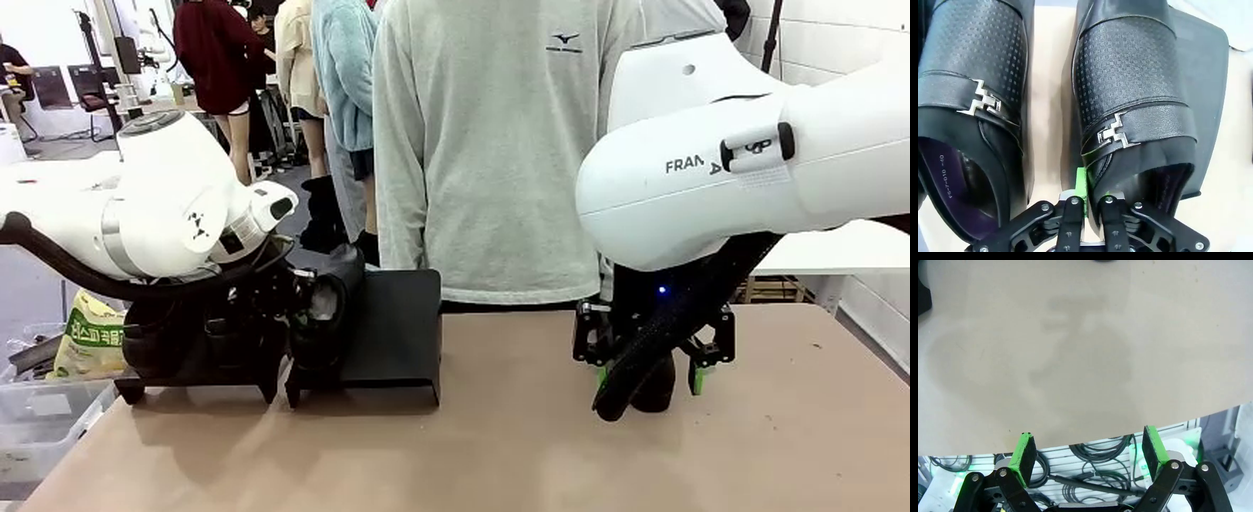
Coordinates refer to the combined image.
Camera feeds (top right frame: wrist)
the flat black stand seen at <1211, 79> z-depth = 20.1 centimetres
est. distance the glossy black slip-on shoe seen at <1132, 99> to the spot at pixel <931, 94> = 12.6 centimetres
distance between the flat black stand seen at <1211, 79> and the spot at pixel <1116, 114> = 17.2 centimetres
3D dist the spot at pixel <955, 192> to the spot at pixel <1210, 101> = 30.8 centimetres
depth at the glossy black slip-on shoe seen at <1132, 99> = 12.1 centimetres
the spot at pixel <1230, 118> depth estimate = 33.7 centimetres
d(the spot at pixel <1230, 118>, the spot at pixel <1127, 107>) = 37.0 centimetres
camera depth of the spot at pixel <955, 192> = 13.8 centimetres
